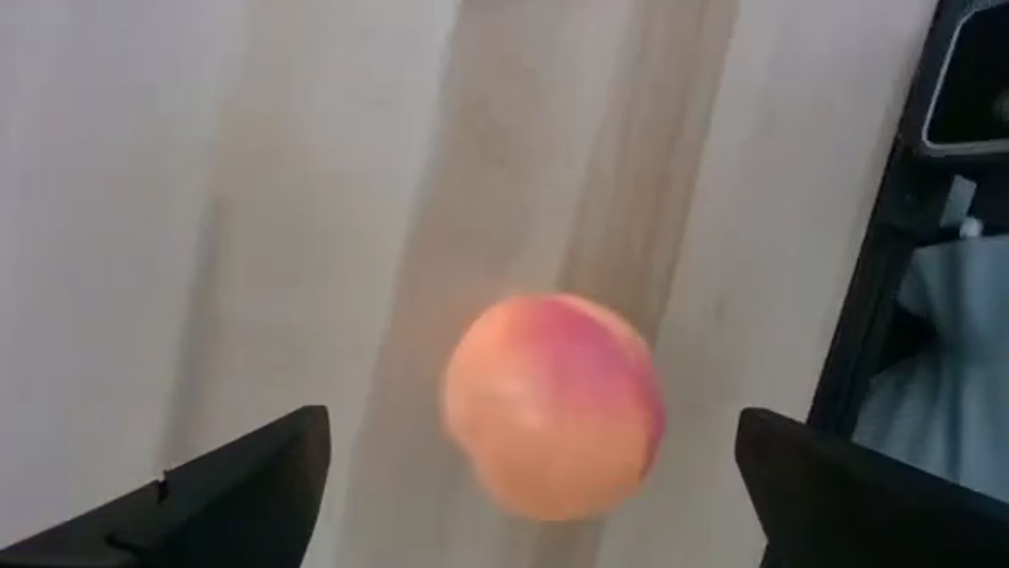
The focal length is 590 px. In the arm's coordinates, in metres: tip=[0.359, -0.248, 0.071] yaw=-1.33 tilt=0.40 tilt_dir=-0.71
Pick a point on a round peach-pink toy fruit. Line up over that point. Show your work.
Round peach-pink toy fruit: pixel (553, 406)
Going straight down, the gripper lands at: (430, 362)
Error right in the picture ~ 0.019 m
Error up in the picture ~ -0.005 m
Picture right, in the arm's axes = (cos(yaw), sin(yaw)) = (cos(-1.33), sin(-1.33)) = (0.238, -0.971)
Picture up, in the arm's axes = (-sin(yaw), cos(yaw)) = (0.971, 0.238)
Move = error right * picture right + error up * picture up = 0.019 * (0.238, -0.971) + (-0.005) * (0.971, 0.238) = (0.000, -0.020) m
Target = tip + move = (0.359, -0.248) + (0.000, -0.020) = (0.359, -0.268) m
Length of the move = sqrt(0.000**2 + (-0.020)**2) = 0.02000 m
Already lined up (within 0.02 m)? 0.02000 >= 0.02, so no
